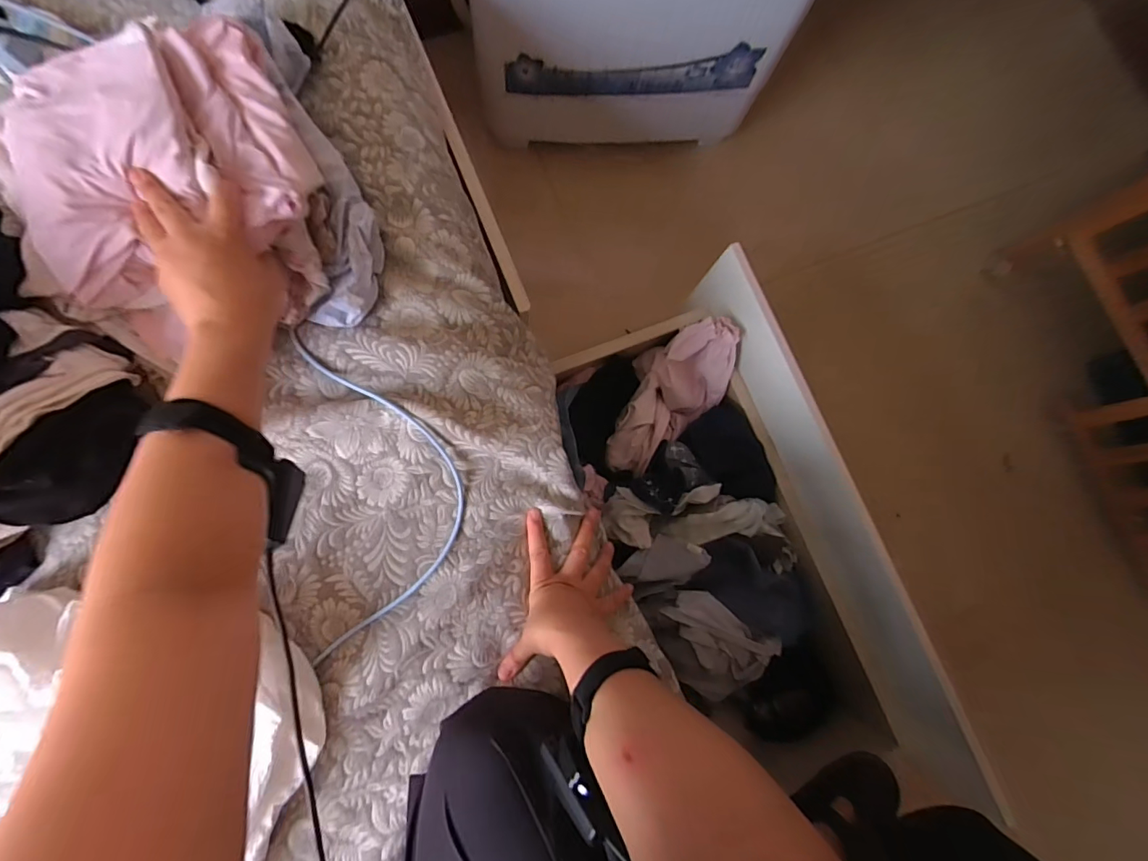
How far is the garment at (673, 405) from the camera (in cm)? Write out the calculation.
Opposite edges: (605, 455), (741, 331)
Physical span ~ 29.4 cm
Span in pixels = sqrt((741 - 605)**2 + (455 - 331)**2) = 184 px
Focal length ~ 480 px
Depth = focal length * physical span / span in pixels = 480 * 29.4 / 184 = 76.7 cm
